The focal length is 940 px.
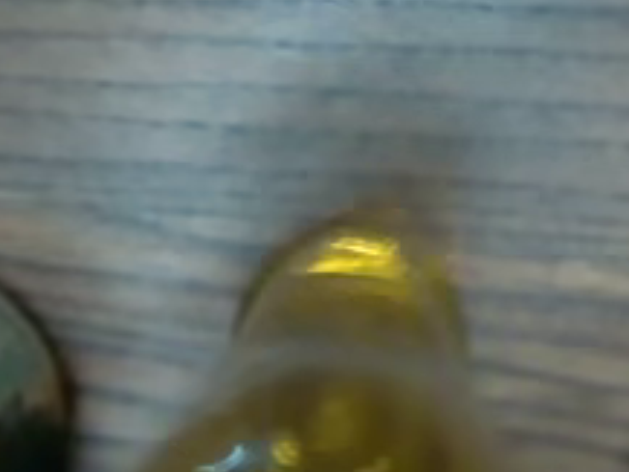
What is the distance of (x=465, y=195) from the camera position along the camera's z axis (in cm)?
18.7

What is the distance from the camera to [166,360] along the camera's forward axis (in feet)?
0.636

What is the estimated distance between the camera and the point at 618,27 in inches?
7.16

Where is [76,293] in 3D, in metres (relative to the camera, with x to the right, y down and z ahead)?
(-0.047, 0.011, 0.193)

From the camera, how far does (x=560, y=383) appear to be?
0.626ft

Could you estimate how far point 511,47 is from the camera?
18.3 centimetres

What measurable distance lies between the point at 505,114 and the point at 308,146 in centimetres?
4.0

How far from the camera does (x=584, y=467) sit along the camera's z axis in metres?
0.193

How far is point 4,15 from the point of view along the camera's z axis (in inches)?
7.36

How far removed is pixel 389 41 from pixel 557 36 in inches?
1.32

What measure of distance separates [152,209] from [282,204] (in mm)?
26

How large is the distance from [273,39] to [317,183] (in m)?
0.030

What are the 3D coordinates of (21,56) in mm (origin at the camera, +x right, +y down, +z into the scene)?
(-58, -36, 188)

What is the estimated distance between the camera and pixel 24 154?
0.190 m

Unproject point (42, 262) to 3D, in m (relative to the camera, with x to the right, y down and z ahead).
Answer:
(-0.054, 0.005, 0.192)

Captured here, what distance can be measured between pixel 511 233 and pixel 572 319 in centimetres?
2.1

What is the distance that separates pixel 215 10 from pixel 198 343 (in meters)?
0.067

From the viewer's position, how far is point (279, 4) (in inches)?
7.25
